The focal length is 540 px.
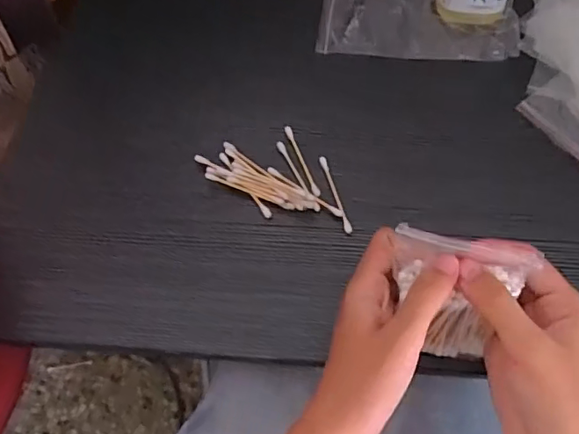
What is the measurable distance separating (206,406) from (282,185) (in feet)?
0.553

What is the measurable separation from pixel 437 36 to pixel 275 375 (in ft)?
1.070

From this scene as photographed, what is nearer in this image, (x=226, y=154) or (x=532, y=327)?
(x=532, y=327)

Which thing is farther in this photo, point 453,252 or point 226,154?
point 226,154

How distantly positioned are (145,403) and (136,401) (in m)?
0.014

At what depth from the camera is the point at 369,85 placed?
47.4 centimetres

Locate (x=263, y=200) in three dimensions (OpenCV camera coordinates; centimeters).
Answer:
(-2.0, -1.2, 40.4)

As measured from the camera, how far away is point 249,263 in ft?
1.294

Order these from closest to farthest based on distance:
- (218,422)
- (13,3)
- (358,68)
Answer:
(218,422) < (358,68) < (13,3)

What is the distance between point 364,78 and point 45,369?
71.8 centimetres

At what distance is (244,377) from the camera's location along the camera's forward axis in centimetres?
38.9

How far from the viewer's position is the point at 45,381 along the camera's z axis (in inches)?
34.45

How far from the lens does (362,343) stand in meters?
0.277

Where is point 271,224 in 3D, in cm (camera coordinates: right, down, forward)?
(-1.3, 0.6, 40.0)

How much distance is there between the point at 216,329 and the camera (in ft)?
1.270

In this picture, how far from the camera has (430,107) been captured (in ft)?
1.533

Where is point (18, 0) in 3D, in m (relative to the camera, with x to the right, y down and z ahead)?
(-0.289, -0.232, 0.590)

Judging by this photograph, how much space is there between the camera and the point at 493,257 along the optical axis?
0.284 metres

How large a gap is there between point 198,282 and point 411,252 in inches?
6.56

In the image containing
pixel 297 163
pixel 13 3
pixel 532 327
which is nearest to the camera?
pixel 532 327

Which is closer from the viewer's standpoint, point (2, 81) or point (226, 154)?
point (226, 154)

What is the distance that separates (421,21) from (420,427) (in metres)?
0.350

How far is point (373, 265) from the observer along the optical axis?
0.297 m
